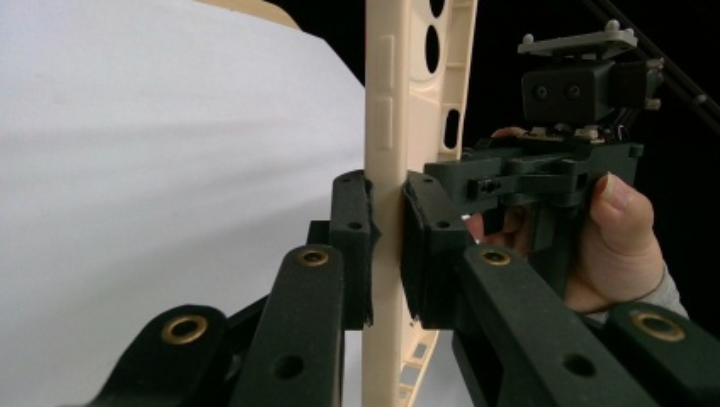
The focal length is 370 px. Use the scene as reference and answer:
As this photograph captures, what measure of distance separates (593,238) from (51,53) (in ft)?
1.176

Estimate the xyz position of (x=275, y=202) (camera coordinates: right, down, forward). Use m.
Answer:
(-0.066, -0.001, 0.293)

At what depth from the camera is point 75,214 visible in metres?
0.188

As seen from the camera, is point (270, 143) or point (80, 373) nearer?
point (80, 373)

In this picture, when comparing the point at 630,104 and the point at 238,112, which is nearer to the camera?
the point at 630,104

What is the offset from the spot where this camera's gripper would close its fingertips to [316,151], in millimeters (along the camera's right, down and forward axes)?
(-54, -55, 266)

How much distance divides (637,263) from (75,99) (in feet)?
1.170

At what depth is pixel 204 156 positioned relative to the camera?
27.1 centimetres

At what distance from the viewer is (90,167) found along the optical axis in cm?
20.9

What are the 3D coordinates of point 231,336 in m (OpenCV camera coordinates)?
(-0.021, 0.022, 0.061)

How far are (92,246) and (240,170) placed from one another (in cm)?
12.1

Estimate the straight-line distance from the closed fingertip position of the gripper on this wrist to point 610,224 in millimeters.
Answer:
146

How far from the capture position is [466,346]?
74mm

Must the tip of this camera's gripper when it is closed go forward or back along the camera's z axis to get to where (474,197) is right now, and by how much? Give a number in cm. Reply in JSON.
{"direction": "forward", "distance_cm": 4.8}

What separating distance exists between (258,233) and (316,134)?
0.165 metres

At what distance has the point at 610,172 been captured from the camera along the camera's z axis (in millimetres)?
188

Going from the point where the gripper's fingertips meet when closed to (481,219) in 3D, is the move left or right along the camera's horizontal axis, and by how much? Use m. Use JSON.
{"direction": "right", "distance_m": 0.061}

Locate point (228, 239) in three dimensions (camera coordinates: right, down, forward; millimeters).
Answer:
(-86, 24, 242)

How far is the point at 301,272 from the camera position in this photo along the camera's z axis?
70 millimetres

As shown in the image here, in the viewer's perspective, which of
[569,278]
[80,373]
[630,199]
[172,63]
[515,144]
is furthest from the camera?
[172,63]

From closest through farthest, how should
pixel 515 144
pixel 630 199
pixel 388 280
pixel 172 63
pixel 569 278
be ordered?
pixel 388 280 < pixel 630 199 < pixel 515 144 < pixel 569 278 < pixel 172 63

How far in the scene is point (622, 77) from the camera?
193mm

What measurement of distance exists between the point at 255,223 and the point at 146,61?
16.0cm

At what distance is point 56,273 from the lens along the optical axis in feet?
0.551

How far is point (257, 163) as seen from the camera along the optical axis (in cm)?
30.5

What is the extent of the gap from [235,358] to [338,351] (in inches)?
0.85

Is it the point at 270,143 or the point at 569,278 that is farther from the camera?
the point at 270,143
